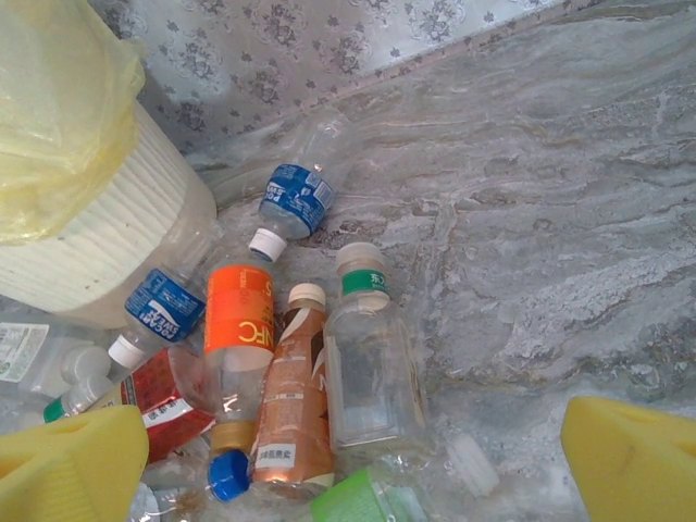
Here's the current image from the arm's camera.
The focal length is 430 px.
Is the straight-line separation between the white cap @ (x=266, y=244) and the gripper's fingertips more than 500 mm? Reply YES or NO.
NO
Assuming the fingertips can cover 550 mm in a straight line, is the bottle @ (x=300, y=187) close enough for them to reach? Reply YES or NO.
YES
